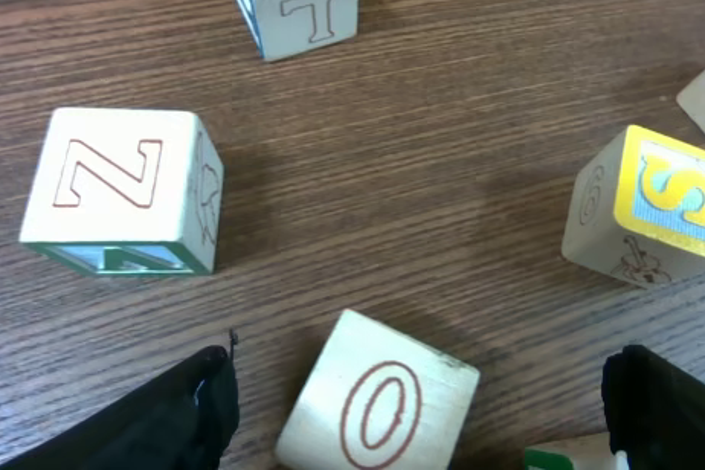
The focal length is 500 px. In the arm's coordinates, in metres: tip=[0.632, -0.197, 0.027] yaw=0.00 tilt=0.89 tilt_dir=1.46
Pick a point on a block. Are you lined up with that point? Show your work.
Block: at (124, 203)
Going straight down, the gripper lands at: (420, 373)
Offset right in the picture ≈ -0.062 m
Offset up in the picture ≈ 0.031 m
Picture right, in the arm's axes = (cos(yaw), sin(yaw)) = (cos(0.00), sin(0.00)) = (1.000, 0.000)
Picture up, in the arm's axes = (-sin(yaw), cos(yaw)) = (0.000, 1.000)
Move = offset right × picture right + offset up × picture up = -0.062 × (1.000, 0.000) + 0.031 × (0.000, 1.000) = (-0.062, 0.031) m
Target = tip + move = (0.632, -0.197) + (-0.062, 0.031) = (0.570, -0.166) m
Length of the move = √((-0.062)² + 0.031²) = 0.069 m
Lined up (within 0.02 m)? 0.069 ≥ 0.02, so no
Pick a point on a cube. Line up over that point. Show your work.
Cube: at (649, 220)
Going straight down, the gripper lands at: (420, 373)
Offset right in the picture ≈ 0.053 m
Offset up in the picture ≈ 0.034 m
Picture right, in the arm's axes = (cos(yaw), sin(yaw)) = (cos(0.00), sin(0.00)) = (1.000, 0.000)
Picture up, in the arm's axes = (-sin(yaw), cos(yaw)) = (0.000, 1.000)
Move = offset right × picture right + offset up × picture up = 0.053 × (1.000, 0.000) + 0.034 × (0.000, 1.000) = (0.053, 0.034) m
Target = tip + move = (0.632, -0.197) + (0.053, 0.034) = (0.685, -0.163) m
Length of the move = √(0.053² + 0.034²) = 0.063 m
Lined up to begin with (within 0.02 m)? 0.063 ≥ 0.02, so no
